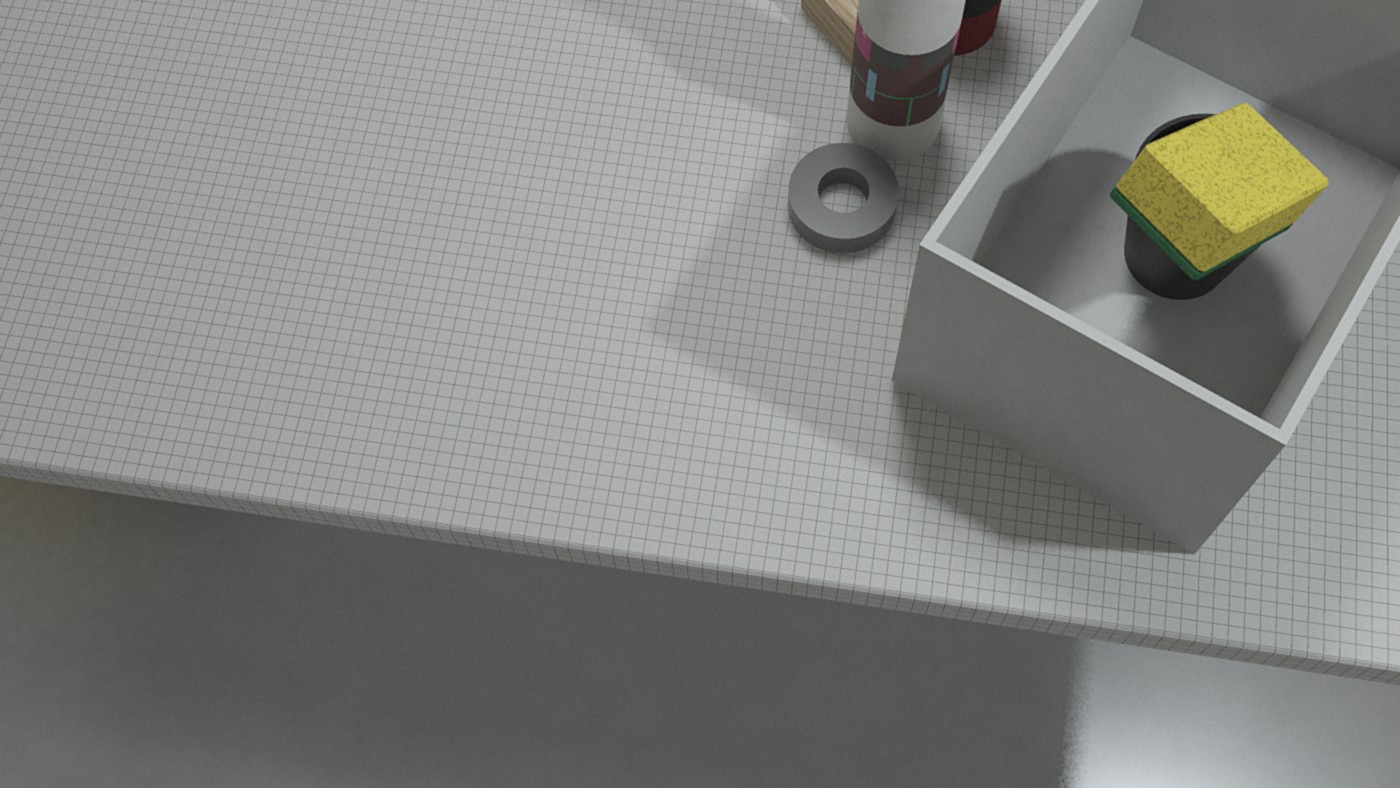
Comparing the point at column 532, row 56 with the point at column 1089, row 427, the object at greater depth is the point at column 532, row 56.
Out of the point at column 1293, row 66 and the sponge at column 1218, row 189, closest to the camera is the sponge at column 1218, row 189.
The segment joining the sponge at column 1218, row 189 and the point at column 206, row 541 has a length of 1090 mm.
Taking depth into account, the point at column 1089, row 427 and the point at column 1384, row 275 are 257 mm apart.
The distance of the point at column 811, row 660 from the point at column 532, row 56 is about 691 mm.
distance from the point at column 1293, row 66 to the point at column 62, row 587 is roughly 1200 mm
The point at column 206, row 541 lies at roughly 1592 mm from the camera.
The z-distance from the camera to the point at column 62, row 587 is 1577 mm.
